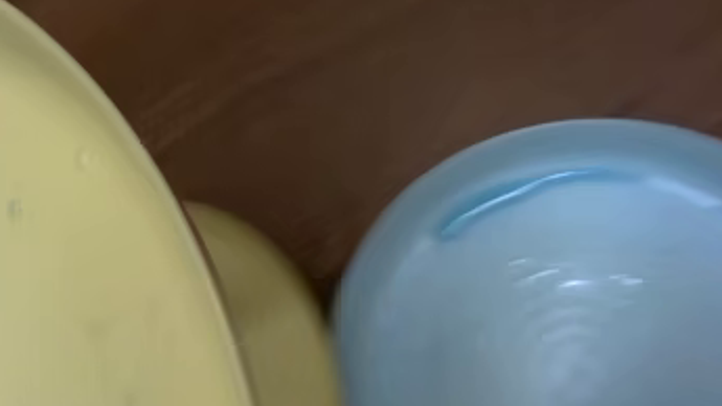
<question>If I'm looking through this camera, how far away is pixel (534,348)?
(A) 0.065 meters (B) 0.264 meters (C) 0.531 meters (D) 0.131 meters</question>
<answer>B</answer>
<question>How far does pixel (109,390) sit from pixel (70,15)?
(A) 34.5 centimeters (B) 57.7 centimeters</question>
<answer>A</answer>
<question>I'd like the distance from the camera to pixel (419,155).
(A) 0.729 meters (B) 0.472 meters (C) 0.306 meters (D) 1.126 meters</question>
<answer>C</answer>
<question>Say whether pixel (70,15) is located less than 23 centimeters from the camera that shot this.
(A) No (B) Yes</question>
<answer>A</answer>
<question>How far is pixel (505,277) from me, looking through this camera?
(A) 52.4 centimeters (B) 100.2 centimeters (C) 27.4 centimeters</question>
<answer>C</answer>
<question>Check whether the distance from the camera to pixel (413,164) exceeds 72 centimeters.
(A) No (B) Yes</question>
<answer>A</answer>
